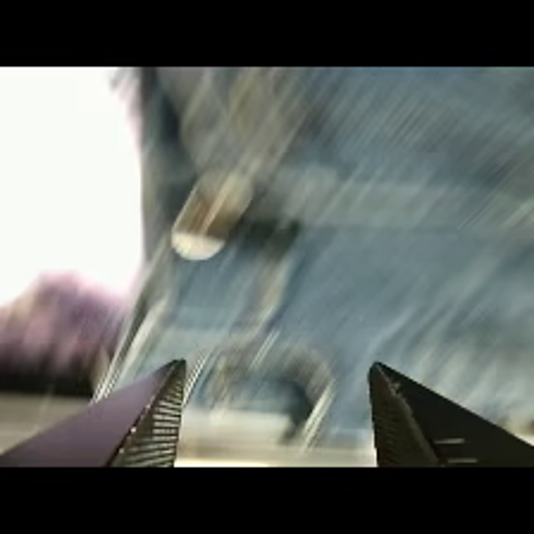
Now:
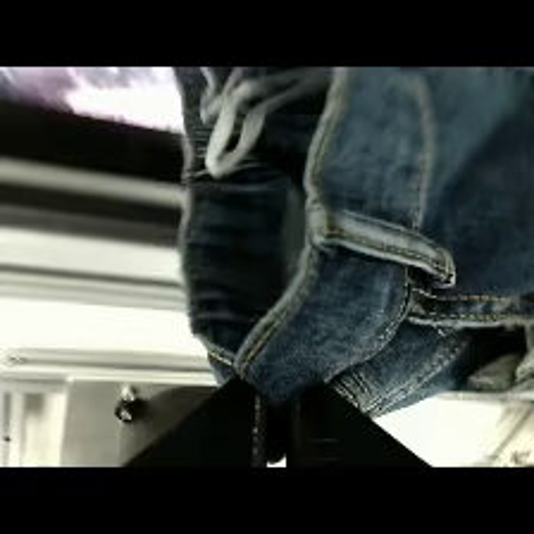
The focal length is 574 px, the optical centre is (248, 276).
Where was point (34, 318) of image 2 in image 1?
out of view
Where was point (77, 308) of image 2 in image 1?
out of view
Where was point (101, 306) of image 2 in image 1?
out of view
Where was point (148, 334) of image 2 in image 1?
out of view
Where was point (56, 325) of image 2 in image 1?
out of view
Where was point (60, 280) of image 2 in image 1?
out of view
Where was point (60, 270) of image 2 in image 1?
out of view
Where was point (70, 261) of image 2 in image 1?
out of view
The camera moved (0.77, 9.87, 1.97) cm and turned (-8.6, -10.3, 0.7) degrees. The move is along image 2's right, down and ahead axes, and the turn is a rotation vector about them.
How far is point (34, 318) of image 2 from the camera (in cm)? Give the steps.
Same point in image 1: out of view, so can't triangulate
Estimated depth ≈ 37.4 cm
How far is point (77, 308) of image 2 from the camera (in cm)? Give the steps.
Same point in image 1: out of view, so can't triangulate
Estimated depth ≈ 37.7 cm
